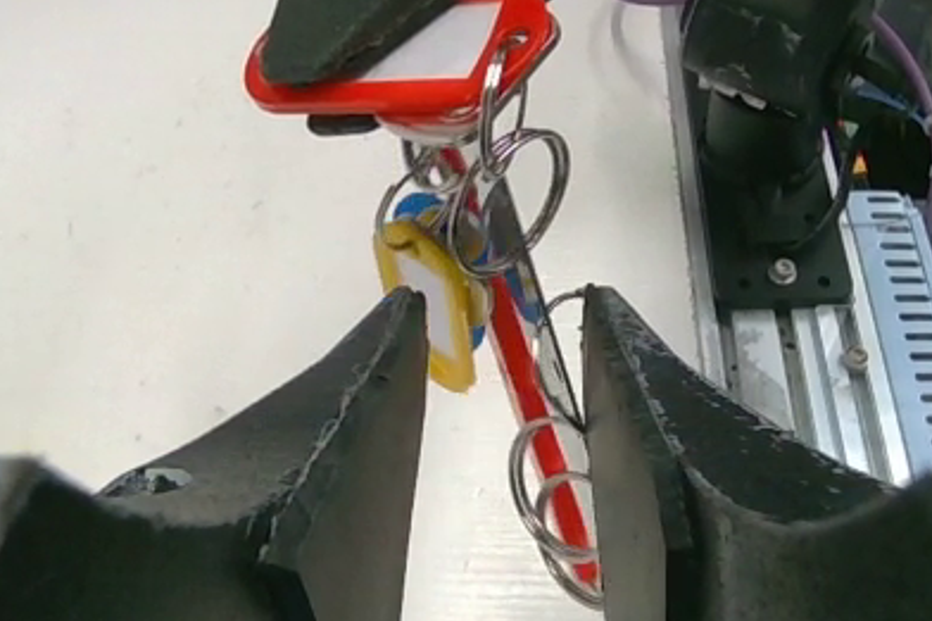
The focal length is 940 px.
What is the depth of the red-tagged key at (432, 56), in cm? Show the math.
True size ≈ 4.2 cm
Edges: (264, 106), (552, 22)
Size in pixels = √((552 - 264)² + (106 - 22)²) = 300 px
Depth = focal length · true size / size in pixels = 940 · 4.2 / 300 = 13.2 cm
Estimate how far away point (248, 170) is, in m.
0.547
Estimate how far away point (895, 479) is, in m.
0.416
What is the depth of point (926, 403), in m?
0.436
